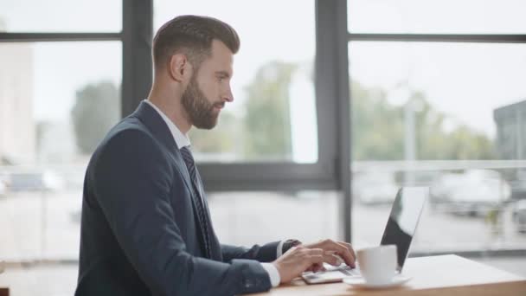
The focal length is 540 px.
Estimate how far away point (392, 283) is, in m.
1.035
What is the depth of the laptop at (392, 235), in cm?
122.0
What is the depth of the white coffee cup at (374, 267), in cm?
101.3
